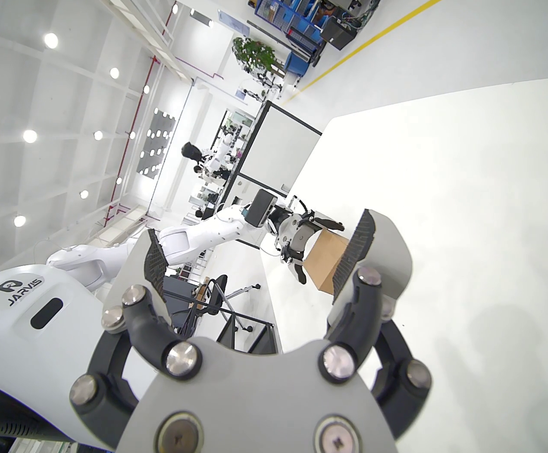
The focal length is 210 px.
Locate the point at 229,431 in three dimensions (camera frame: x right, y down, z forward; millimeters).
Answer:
(-11, 49, 48)

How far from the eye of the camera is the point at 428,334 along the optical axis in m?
0.236

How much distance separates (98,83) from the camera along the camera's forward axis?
346.1 centimetres

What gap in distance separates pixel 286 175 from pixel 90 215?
5.764 meters

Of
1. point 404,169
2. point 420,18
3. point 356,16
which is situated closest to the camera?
point 404,169

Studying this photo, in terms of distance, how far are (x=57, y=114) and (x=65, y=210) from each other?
1.986 m

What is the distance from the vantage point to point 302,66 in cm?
374.8

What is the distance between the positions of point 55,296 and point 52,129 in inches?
185.55

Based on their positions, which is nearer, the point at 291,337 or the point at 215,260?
the point at 291,337

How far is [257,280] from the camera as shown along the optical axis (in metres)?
2.561

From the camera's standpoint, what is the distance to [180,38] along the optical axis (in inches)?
177.36

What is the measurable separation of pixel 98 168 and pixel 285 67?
4.659m

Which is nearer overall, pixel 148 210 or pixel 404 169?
pixel 404 169

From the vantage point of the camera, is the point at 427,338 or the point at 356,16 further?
the point at 356,16

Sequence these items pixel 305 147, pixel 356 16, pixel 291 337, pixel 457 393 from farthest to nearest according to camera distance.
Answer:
pixel 356 16 > pixel 305 147 > pixel 291 337 > pixel 457 393

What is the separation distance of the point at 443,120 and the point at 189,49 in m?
6.486

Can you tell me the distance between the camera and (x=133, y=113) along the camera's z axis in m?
4.709

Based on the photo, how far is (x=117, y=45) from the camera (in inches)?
134.94

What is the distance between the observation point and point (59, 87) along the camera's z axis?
2850mm

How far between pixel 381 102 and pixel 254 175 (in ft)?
4.167

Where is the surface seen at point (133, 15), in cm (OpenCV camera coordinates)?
(-237.1, -355.2, 295.1)

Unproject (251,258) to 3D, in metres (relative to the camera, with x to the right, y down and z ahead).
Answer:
(-0.357, 0.456, 3.074)

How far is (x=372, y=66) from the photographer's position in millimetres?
1885
